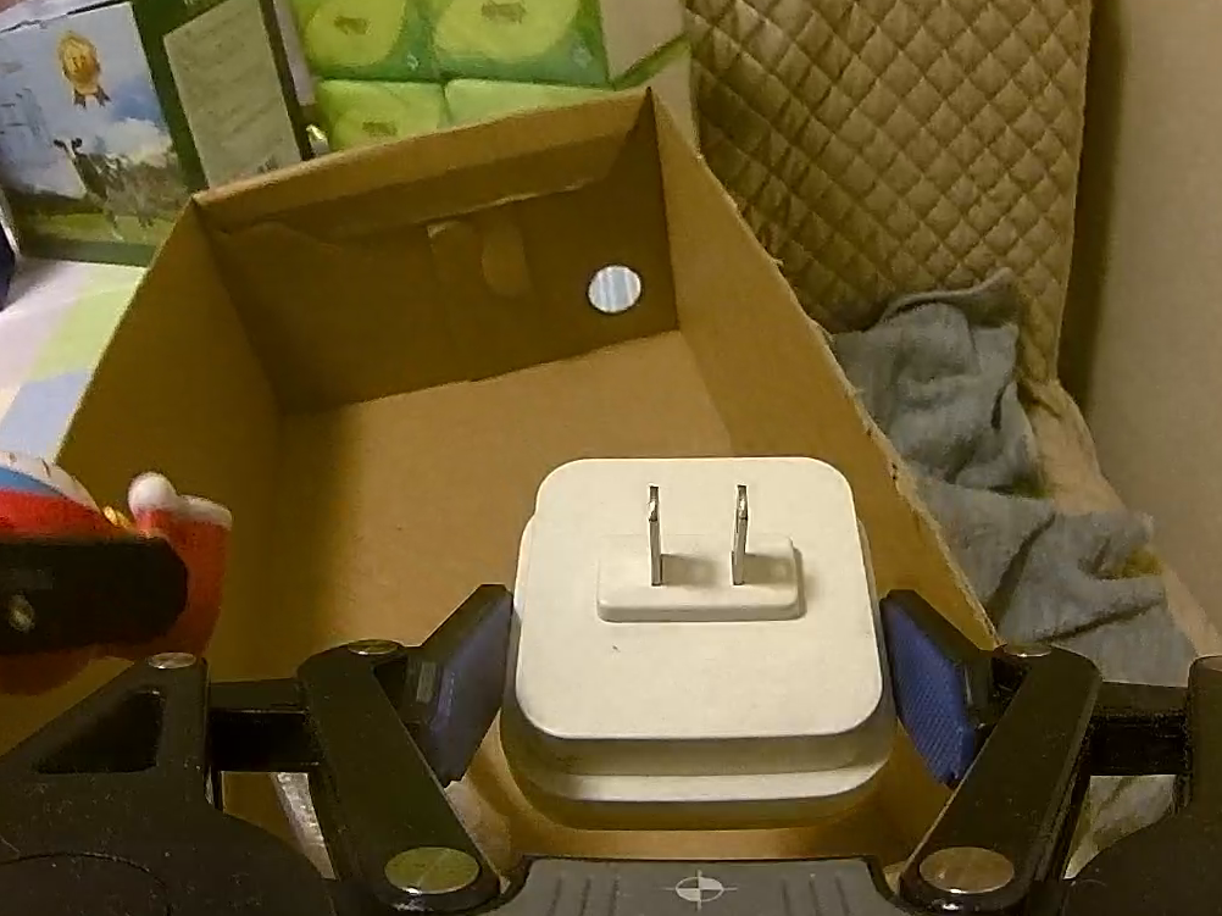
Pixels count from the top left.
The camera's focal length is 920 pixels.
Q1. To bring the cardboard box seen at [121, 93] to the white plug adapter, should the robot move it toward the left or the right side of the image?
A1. Right

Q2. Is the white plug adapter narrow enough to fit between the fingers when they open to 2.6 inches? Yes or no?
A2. Yes

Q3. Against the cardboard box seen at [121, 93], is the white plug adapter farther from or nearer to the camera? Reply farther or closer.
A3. Closer

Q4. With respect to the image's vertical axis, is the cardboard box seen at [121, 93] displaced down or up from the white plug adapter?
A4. Up

